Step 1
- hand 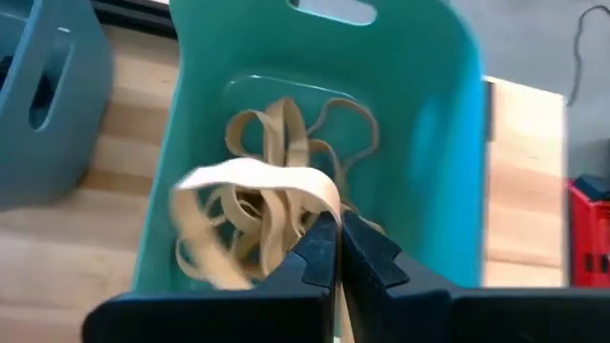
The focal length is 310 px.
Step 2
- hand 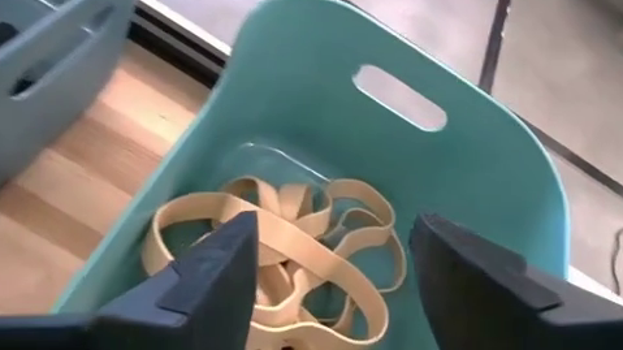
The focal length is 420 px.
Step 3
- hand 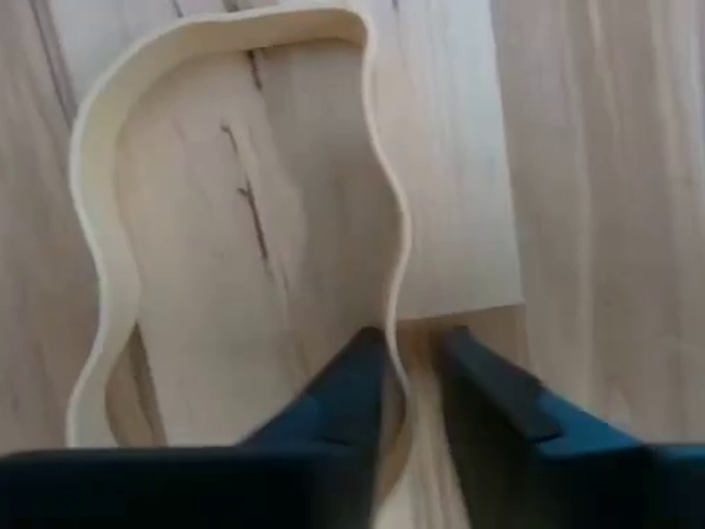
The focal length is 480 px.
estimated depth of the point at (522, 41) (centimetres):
9.9
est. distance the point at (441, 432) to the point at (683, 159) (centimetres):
8.2
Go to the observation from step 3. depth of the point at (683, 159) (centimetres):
10.2
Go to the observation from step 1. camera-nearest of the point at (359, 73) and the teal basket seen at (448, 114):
teal basket seen at (448, 114)
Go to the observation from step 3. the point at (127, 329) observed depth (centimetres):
10.4
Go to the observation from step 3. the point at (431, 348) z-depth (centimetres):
10.6
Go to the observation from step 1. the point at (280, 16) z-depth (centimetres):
21.7
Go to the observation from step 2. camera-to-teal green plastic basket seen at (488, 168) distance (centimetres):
24.5
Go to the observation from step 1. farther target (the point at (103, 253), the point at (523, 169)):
point at (523, 169)
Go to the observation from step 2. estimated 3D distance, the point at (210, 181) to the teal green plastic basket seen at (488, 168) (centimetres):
16.6
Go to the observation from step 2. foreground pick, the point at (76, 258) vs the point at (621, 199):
point at (76, 258)
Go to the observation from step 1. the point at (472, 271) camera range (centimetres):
16.9
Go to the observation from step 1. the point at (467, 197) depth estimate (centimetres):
18.0
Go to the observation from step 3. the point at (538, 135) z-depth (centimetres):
10.2
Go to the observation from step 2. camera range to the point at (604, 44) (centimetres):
255.1
